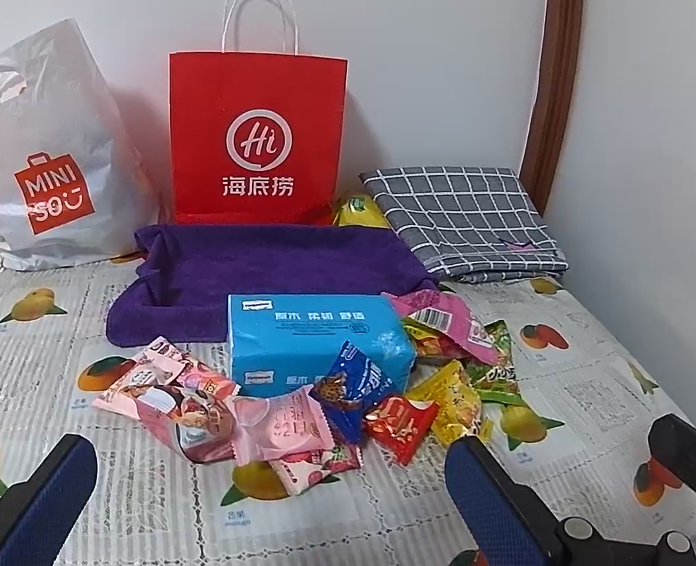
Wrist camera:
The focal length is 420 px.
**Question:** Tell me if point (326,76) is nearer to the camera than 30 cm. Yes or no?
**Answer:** no

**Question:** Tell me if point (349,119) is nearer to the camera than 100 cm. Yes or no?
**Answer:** yes

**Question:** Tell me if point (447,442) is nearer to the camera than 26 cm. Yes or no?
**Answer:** no

